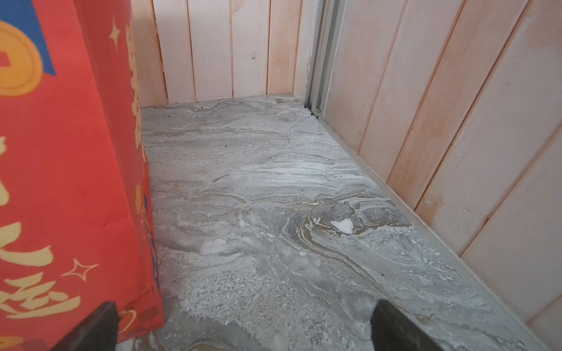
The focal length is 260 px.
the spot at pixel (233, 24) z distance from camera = 41.8 centimetres
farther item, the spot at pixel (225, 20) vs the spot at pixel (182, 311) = the spot at pixel (225, 20)
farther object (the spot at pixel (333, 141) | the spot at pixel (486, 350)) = the spot at pixel (333, 141)
